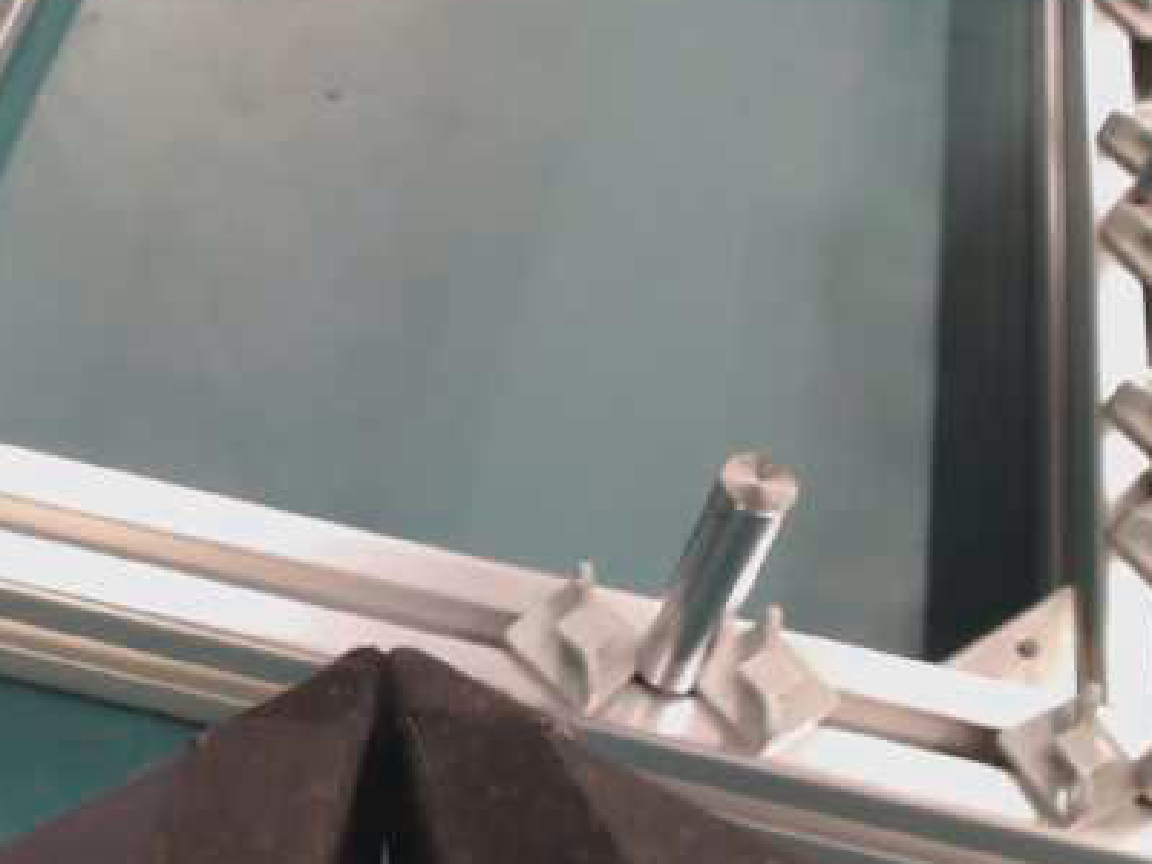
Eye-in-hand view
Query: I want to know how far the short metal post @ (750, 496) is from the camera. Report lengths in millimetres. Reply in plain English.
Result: The short metal post @ (750, 496) appears at a camera distance of 277 millimetres.
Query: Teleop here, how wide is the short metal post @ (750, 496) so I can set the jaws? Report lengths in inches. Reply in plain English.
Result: A grasp on the short metal post @ (750, 496) requires a jaw opening of about 0.5 inches.
